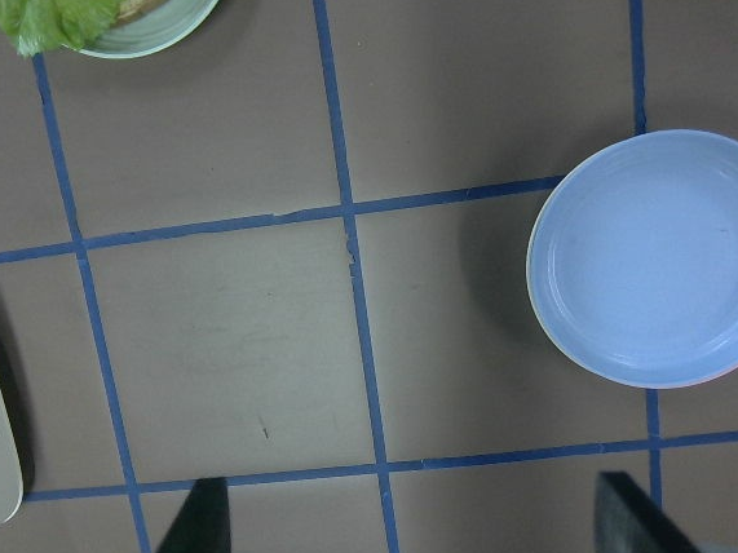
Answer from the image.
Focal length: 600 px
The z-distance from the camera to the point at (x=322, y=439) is 555 millimeters.
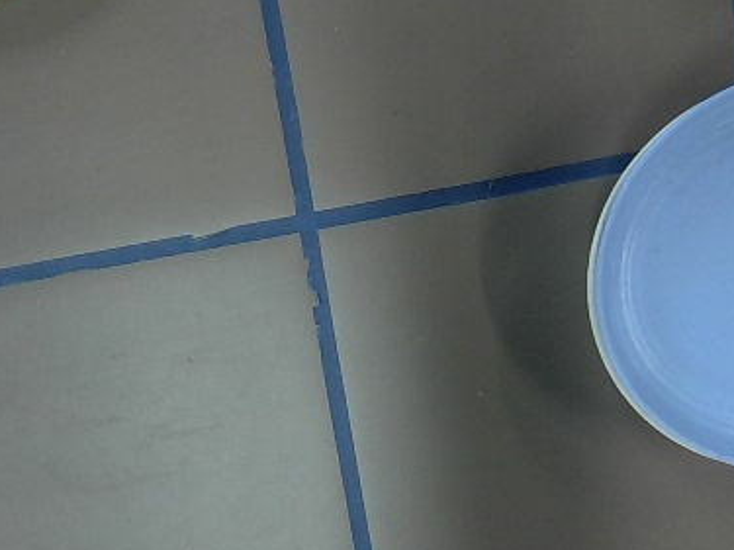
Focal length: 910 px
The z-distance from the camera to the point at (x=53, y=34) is 494 millimeters.
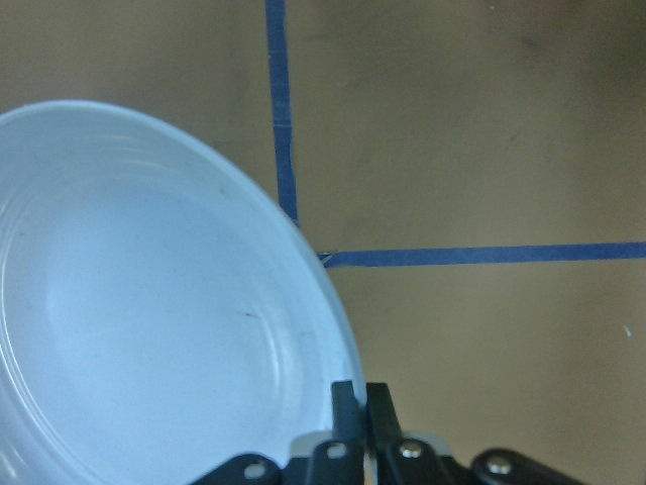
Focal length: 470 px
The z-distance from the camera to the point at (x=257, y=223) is 164 millimeters.
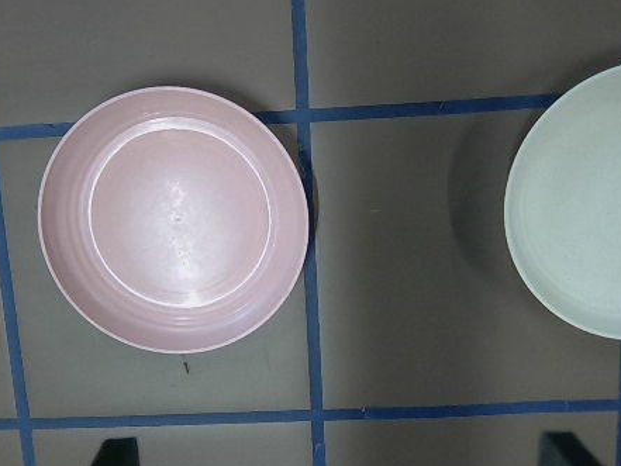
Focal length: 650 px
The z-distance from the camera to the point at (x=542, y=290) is 488 millimeters.
